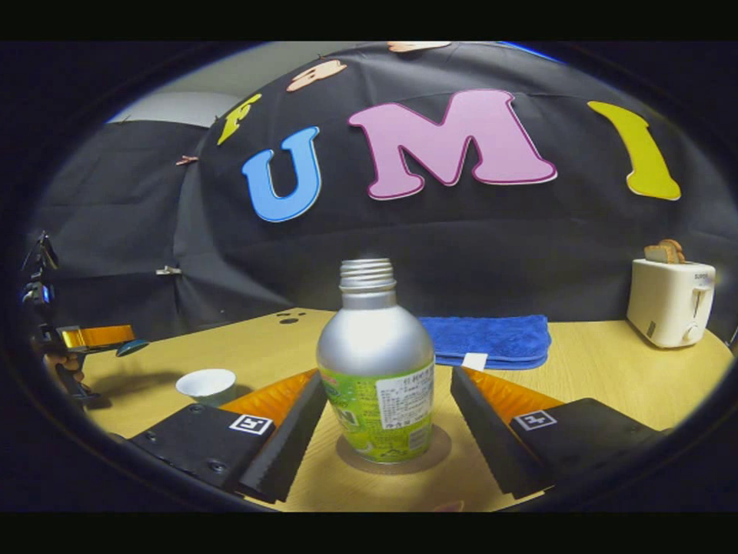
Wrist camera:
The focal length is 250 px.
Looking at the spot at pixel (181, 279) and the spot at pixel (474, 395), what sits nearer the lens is the spot at pixel (474, 395).
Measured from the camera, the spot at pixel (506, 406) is 3in away.
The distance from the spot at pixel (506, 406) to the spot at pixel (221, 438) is 5in.
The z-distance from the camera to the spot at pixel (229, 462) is 2in.
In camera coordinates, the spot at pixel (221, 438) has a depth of 2in.
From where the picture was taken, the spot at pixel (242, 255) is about 28in away.
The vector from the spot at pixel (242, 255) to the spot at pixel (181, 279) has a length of 10in.
